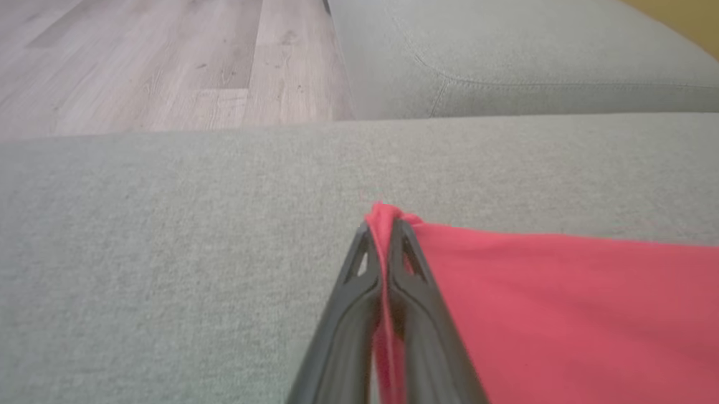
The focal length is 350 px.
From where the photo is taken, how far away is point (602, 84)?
43.1 cm

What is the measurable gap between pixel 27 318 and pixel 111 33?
1425 mm

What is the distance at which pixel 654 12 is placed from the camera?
0.661m

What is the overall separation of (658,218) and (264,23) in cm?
144.8

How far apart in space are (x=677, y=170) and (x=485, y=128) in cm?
13.6

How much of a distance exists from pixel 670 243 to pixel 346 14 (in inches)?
32.83

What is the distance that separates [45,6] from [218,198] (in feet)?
5.981

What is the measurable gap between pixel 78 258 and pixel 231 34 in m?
1.298

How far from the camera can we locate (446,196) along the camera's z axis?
19.8cm

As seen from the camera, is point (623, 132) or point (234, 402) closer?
point (234, 402)

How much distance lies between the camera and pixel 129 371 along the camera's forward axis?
129mm

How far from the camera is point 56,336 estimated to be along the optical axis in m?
0.138

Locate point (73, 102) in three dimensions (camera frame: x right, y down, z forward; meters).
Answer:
(-0.724, -0.254, 0.911)

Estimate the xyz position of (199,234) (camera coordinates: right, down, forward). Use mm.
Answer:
(-77, 16, 175)

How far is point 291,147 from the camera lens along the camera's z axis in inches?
9.43

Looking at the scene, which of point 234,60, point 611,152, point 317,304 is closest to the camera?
point 317,304

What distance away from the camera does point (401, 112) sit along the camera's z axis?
46.8 centimetres

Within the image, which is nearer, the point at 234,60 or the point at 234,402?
the point at 234,402

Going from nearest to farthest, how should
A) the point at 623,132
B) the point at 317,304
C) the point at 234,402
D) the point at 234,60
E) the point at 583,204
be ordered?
the point at 234,402
the point at 317,304
the point at 583,204
the point at 623,132
the point at 234,60

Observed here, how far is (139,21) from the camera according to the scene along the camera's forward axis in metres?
1.303

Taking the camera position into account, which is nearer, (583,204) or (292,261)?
(292,261)

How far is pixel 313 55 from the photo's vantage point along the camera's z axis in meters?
1.175

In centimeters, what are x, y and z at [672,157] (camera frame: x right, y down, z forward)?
(23.2, -3.3, 24.0)
